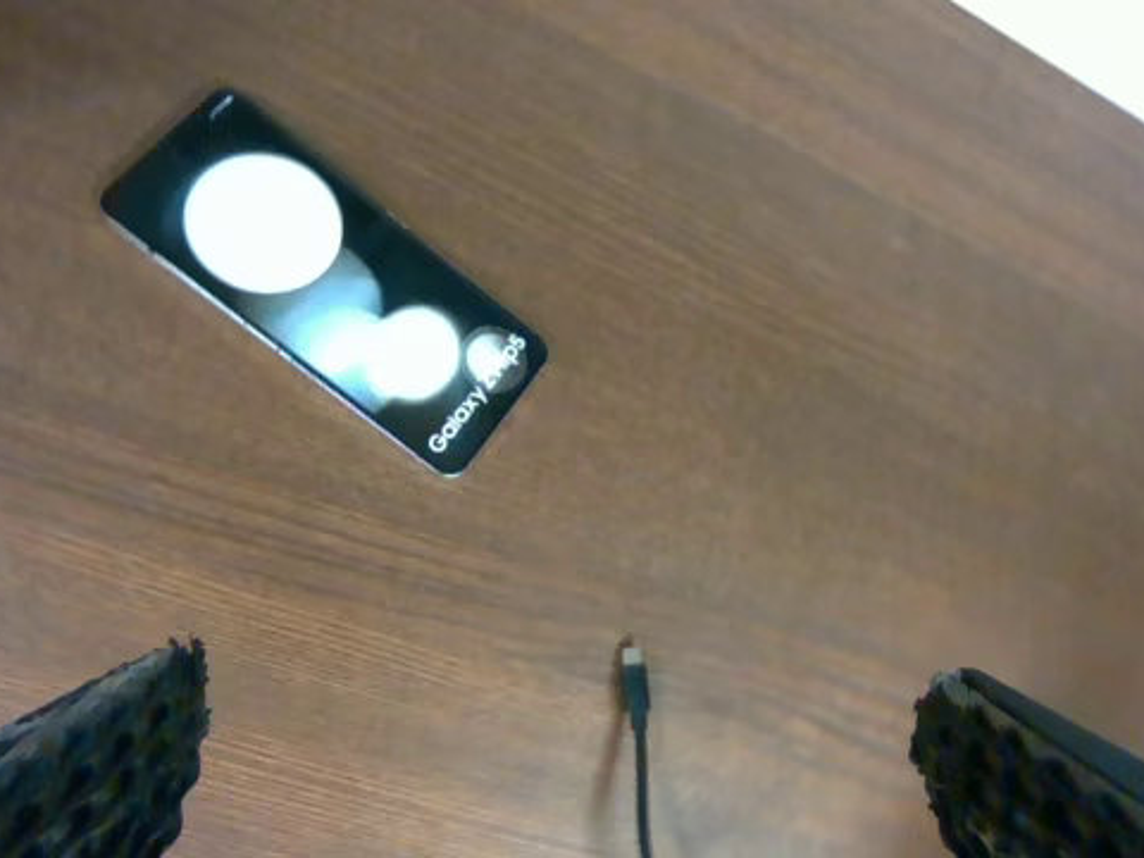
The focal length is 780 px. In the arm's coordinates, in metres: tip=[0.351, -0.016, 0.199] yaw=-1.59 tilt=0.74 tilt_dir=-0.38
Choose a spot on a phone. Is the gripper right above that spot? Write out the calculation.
Phone: at (239, 210)
Where the gripper would land: (403, 640)
Offset right in the picture: about -0.072 m
Offset up in the picture: about 0.161 m
Picture right, in the arm's axes = (cos(yaw), sin(yaw)) = (cos(-1.59), sin(-1.59)) = (-0.019, -1.000)
Picture up, in the arm's axes = (-sin(yaw), cos(yaw)) = (1.000, -0.019)
Move = offset right * picture right + offset up * picture up = -0.072 * (-0.019, -1.000) + 0.161 * (1.000, -0.019) = (0.162, 0.069) m
Target = tip + move = (0.351, -0.016) + (0.162, 0.069) = (0.513, 0.053) m
Length of the move = sqrt(0.162^2 + 0.069^2) = 0.176 m
Lined up (within 0.02 m)? 0.176 >= 0.02, so no
